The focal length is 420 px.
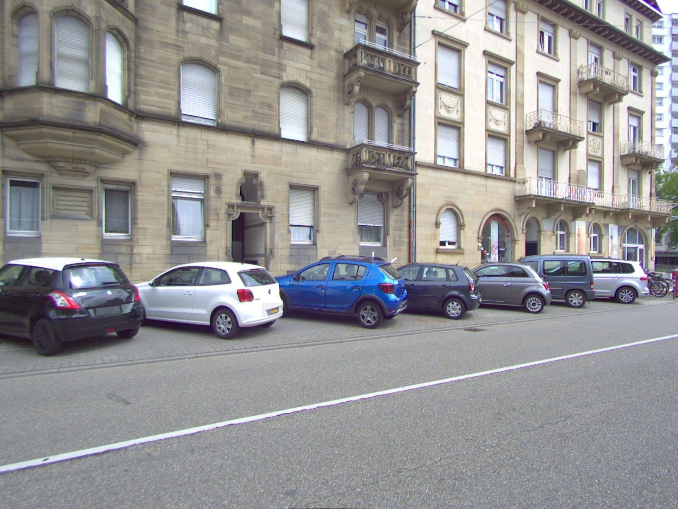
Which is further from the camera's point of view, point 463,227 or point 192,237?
point 463,227

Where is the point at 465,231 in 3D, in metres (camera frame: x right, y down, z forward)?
(6.20, -1.09, 20.58)

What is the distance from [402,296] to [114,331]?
6.41 m

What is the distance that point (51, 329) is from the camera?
21.5 ft

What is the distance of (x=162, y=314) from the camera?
348 inches

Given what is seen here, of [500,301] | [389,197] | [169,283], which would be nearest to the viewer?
[169,283]

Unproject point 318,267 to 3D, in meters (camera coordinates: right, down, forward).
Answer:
(-0.58, 0.36, 11.95)

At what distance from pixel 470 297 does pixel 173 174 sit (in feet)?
32.4

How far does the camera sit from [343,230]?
54.8ft

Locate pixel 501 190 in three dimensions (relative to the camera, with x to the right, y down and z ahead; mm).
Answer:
(8457, -3189, 21990)

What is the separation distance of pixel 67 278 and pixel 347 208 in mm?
11239

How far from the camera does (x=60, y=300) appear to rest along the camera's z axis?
6602mm

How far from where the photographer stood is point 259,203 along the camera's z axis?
48.5 feet

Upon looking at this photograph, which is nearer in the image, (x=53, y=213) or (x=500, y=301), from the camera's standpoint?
(x=53, y=213)

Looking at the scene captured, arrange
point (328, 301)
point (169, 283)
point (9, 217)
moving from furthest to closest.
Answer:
point (9, 217), point (328, 301), point (169, 283)

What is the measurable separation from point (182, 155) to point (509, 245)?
56.1ft

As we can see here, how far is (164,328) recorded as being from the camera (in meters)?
8.80

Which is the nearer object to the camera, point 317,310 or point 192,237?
point 317,310

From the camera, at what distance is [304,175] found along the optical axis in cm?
1578

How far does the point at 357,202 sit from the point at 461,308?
23.7ft

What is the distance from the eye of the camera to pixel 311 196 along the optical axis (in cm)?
1616

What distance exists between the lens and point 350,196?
1659 cm

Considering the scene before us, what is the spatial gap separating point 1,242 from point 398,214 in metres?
13.8
